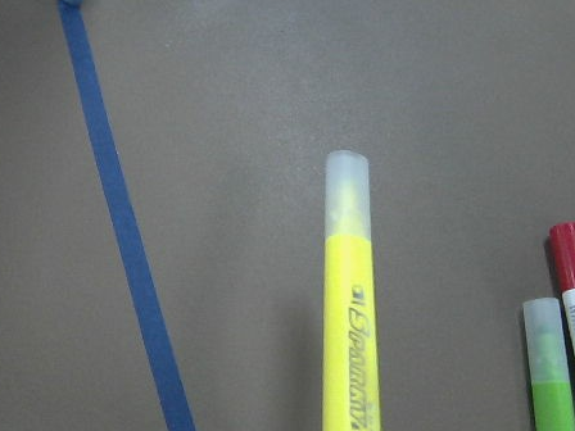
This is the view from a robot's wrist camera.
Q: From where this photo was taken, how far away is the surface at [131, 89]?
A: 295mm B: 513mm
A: A
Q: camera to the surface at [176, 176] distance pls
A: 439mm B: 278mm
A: B
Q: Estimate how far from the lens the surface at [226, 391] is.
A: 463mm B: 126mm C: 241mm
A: C
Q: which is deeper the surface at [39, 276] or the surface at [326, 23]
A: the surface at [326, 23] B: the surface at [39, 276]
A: A
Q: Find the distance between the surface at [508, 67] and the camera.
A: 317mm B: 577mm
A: A
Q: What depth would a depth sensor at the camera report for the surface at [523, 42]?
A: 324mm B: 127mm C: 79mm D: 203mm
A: A
